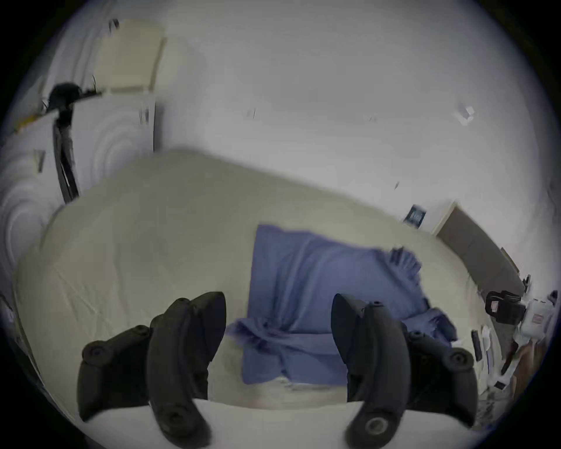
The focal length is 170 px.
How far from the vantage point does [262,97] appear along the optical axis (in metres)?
0.699

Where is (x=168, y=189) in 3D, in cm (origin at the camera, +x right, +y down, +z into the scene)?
(-37.0, -11.6, 45.5)

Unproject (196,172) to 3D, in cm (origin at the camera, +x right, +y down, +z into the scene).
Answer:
(-34.7, -21.6, 60.6)

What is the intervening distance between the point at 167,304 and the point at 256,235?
0.256 meters

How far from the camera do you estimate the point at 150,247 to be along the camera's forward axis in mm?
280

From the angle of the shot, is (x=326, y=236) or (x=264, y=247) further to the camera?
(x=326, y=236)

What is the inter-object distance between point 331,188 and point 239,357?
0.943 meters

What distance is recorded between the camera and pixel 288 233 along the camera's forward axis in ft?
1.464

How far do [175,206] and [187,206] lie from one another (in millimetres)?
35

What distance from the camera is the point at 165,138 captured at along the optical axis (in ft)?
2.768

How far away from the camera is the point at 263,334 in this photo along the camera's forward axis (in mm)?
226

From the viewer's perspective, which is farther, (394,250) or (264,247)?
(394,250)

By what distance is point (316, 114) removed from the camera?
0.728 m

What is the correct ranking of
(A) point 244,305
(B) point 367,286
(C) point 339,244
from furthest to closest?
1. (C) point 339,244
2. (B) point 367,286
3. (A) point 244,305

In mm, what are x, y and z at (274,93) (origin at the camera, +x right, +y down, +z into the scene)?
(-33, -683, 684)

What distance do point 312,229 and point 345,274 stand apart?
183 millimetres

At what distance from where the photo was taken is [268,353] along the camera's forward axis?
20.3 centimetres

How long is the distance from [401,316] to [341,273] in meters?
0.204

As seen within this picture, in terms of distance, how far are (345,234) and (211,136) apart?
0.893 meters

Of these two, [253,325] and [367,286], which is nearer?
[253,325]

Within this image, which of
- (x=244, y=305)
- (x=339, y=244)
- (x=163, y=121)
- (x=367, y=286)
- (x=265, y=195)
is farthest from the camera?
(x=163, y=121)

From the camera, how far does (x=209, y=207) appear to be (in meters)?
0.447

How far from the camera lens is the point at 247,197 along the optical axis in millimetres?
560
